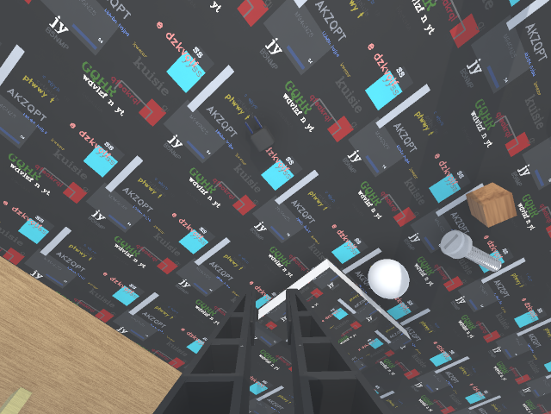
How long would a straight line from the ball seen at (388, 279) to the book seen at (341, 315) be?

~10.9 centimetres

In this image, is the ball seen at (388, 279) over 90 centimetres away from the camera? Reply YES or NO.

NO

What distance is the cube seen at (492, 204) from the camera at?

~36.9 centimetres

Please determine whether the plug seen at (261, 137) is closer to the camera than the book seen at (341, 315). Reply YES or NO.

YES

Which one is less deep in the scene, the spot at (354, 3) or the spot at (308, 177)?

the spot at (354, 3)

